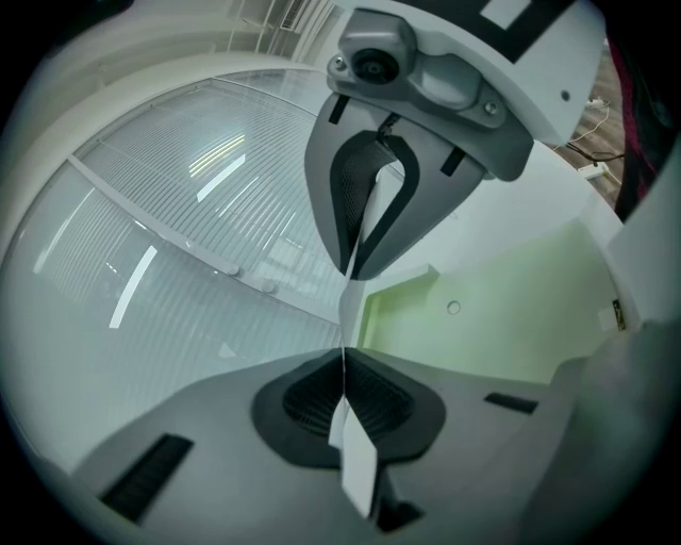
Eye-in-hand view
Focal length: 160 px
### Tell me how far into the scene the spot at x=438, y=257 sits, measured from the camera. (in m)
Roughly 0.327 m

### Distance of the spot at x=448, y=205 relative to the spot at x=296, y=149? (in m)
Roughly 0.693 m

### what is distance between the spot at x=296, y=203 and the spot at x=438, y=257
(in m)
Roughly 0.429 m

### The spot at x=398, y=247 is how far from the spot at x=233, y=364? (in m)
Roughly 0.402 m

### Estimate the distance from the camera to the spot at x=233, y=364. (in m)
Roughly 0.283 m

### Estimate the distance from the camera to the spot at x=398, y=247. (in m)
Roughly 0.104 m

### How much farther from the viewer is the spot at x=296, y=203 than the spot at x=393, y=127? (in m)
Roughly 0.399 m

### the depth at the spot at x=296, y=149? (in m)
Roughly 0.544 m

